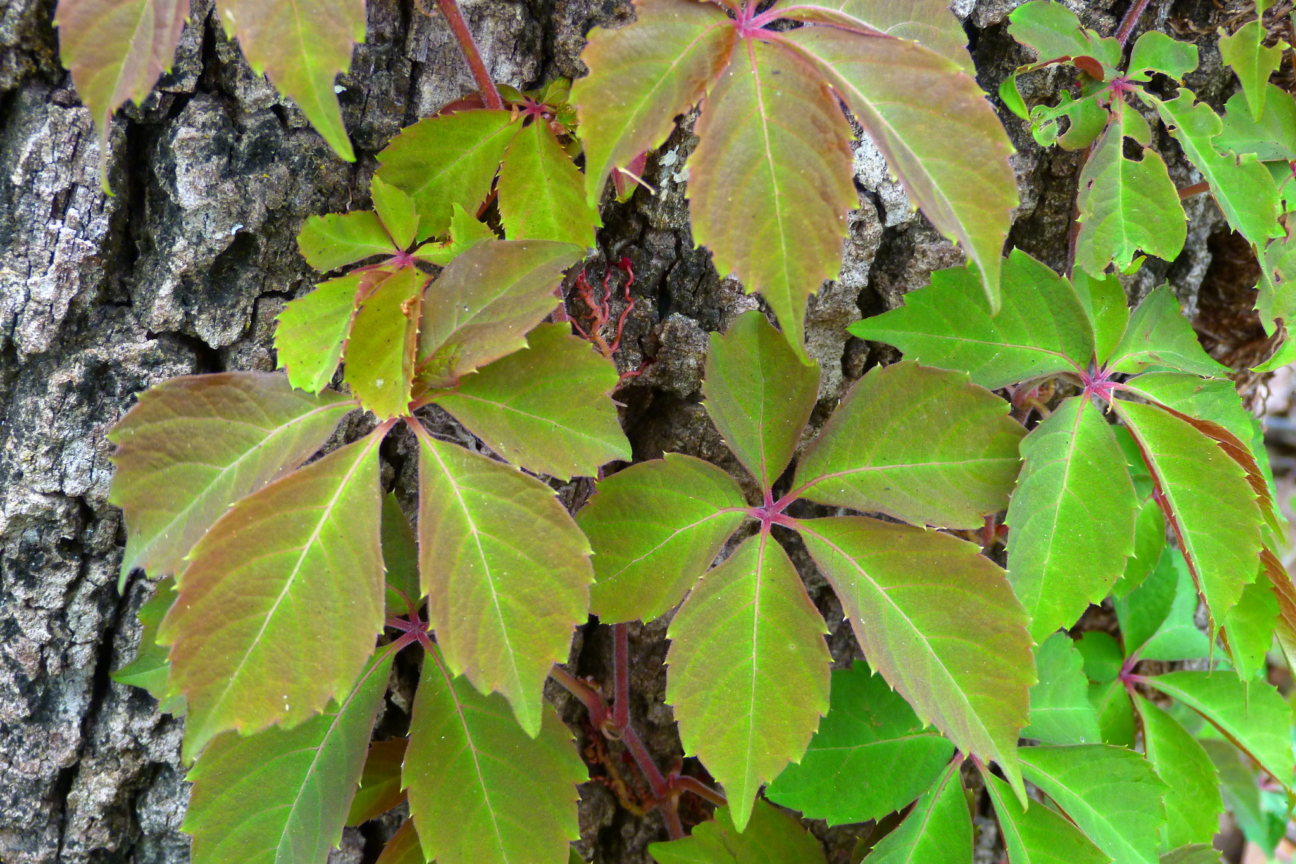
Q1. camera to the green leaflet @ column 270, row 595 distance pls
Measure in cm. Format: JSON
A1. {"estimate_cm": 20.7}

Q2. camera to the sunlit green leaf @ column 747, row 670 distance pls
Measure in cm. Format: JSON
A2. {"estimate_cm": 24.2}

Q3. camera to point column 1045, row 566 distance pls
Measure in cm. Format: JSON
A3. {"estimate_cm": 24.7}

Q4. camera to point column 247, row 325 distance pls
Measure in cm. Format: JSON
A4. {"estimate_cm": 27.6}

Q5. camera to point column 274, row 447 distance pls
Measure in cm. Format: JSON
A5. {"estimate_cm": 22.7}

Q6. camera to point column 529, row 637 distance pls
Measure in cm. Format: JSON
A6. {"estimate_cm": 21.0}

